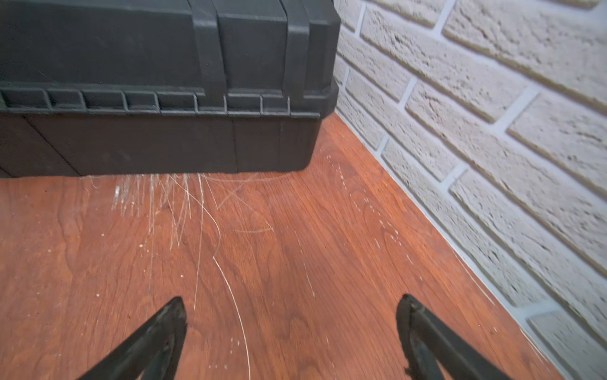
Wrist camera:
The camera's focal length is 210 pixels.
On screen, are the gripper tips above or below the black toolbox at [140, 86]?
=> In the image, the gripper tips are below the black toolbox at [140, 86].
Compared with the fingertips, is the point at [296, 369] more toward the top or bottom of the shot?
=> The point at [296, 369] is closer to the bottom edge than the fingertips.
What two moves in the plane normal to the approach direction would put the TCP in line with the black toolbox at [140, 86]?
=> Roughly 13.0 centimeters to the left and 7.8 centimeters up.
